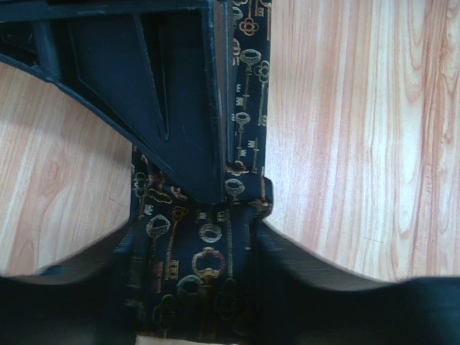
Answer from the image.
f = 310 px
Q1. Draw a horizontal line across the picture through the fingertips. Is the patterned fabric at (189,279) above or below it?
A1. Below.

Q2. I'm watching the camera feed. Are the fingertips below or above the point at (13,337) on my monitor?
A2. Above.

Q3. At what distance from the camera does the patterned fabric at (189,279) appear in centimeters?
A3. 11.1 centimetres.

